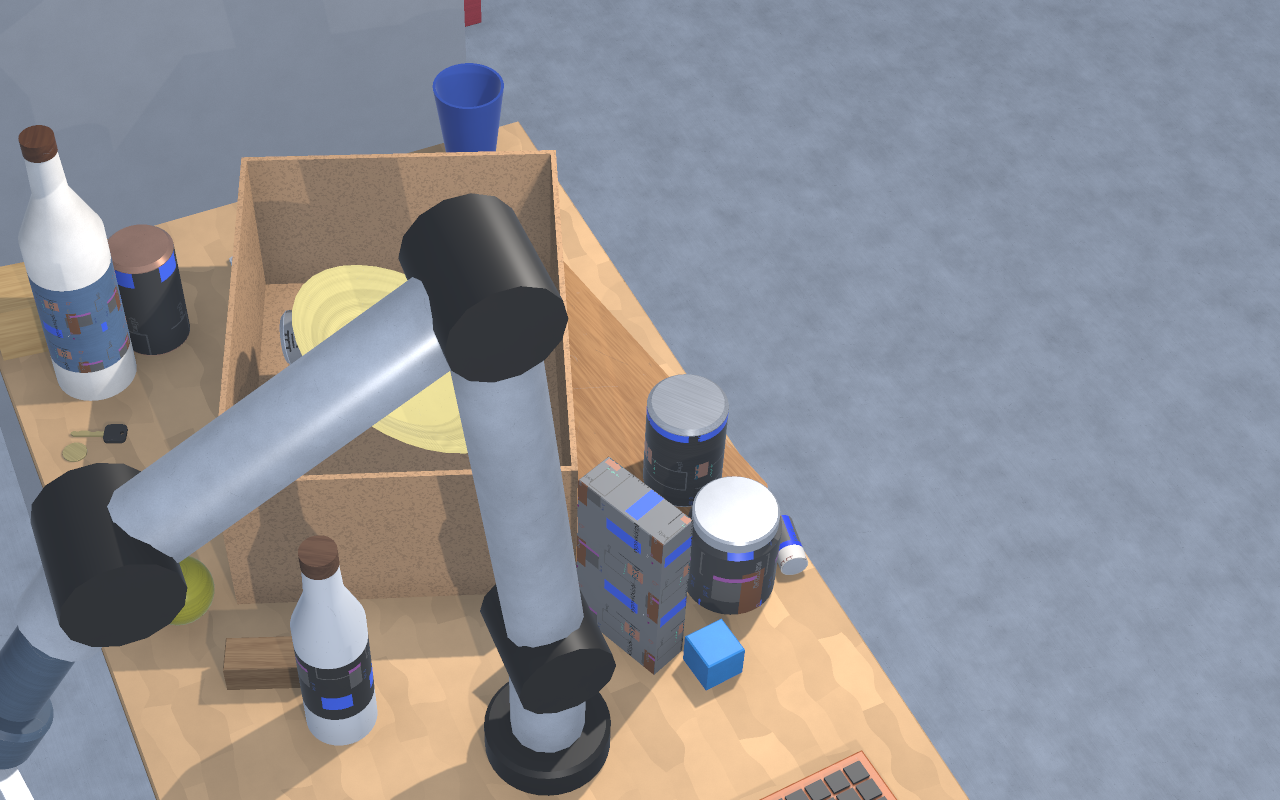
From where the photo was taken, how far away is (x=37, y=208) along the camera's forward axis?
1.72m

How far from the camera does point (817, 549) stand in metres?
2.74

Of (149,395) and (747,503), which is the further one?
(149,395)

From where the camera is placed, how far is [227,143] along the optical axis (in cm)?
224.9

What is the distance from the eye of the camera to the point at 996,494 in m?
2.82

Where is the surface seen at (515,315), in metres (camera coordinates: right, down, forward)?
(-0.075, -0.051, 1.181)

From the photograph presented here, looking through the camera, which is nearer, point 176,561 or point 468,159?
point 176,561

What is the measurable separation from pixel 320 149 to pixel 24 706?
3.737 feet

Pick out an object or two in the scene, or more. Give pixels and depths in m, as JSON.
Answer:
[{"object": "battery", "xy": [791, 549], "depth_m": 1.761}, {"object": "bottle", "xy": [72, 278], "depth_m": 1.761}]

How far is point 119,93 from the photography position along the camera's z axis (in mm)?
2133

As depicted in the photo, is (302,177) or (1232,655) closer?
(302,177)

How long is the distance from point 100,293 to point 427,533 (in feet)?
1.30

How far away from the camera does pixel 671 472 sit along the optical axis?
178.2 centimetres

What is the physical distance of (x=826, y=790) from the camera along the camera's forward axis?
1610 millimetres

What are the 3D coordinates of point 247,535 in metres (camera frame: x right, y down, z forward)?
(-0.333, 0.115, 1.659)

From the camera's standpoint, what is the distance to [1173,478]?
2851 millimetres

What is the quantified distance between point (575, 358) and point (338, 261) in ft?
0.86

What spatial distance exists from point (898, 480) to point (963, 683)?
0.35 m
